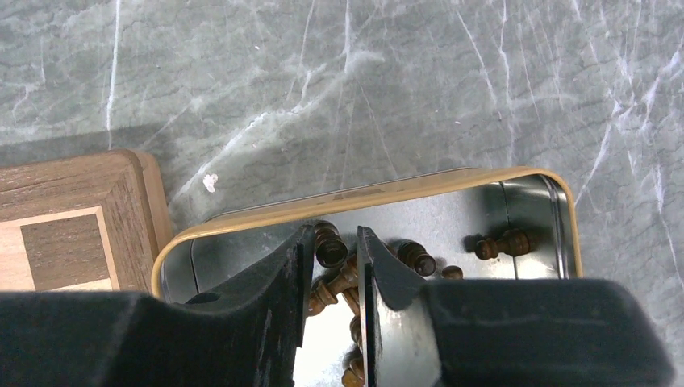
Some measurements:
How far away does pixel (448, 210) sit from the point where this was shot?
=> 20.6 cm
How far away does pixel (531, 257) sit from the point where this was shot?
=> 20.1 cm
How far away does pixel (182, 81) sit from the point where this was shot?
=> 18.2 cm
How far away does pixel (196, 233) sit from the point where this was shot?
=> 13.3 cm
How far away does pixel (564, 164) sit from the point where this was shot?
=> 21.9 cm
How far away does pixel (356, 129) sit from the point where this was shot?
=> 19.7 cm
